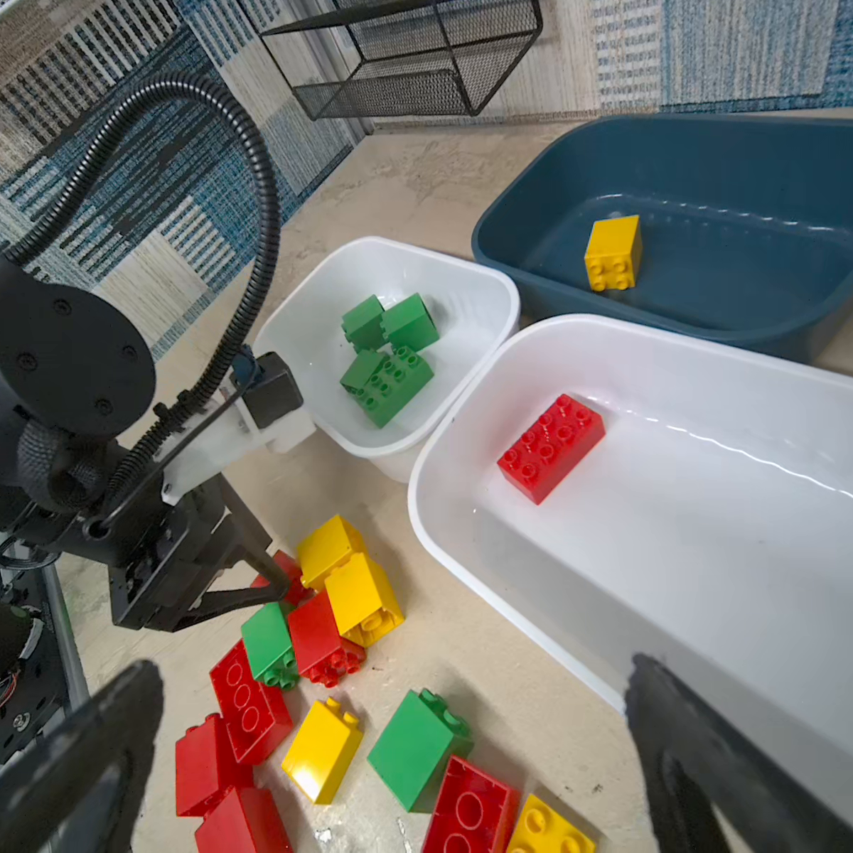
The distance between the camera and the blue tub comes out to 32.8 cm.
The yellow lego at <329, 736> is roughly 3.5 cm across.
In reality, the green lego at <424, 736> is 3.4 cm wide.
